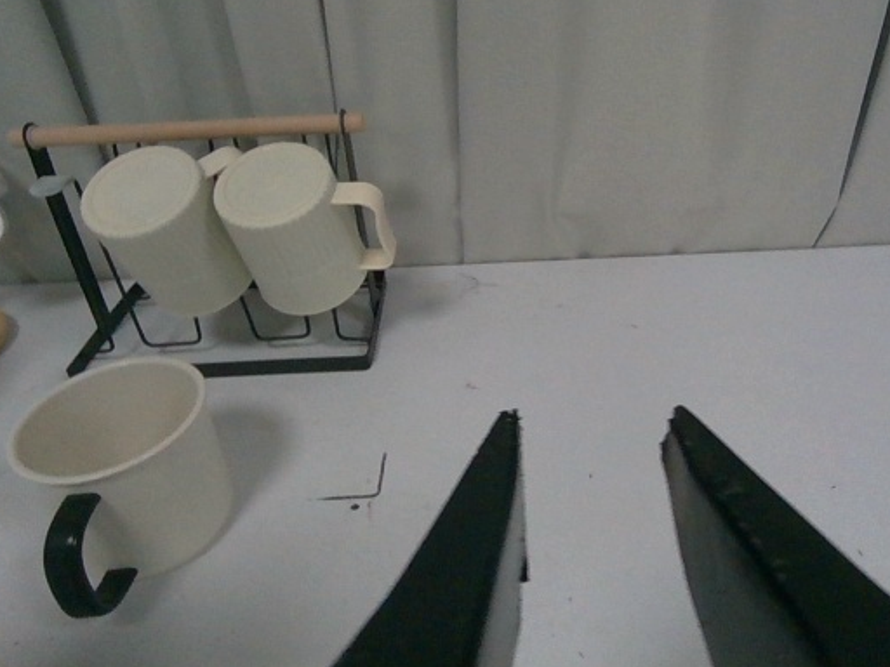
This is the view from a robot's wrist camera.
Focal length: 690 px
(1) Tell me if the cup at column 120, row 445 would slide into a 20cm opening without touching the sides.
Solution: yes
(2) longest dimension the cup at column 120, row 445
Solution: 11.8cm
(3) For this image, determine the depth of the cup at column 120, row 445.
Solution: 41.0cm
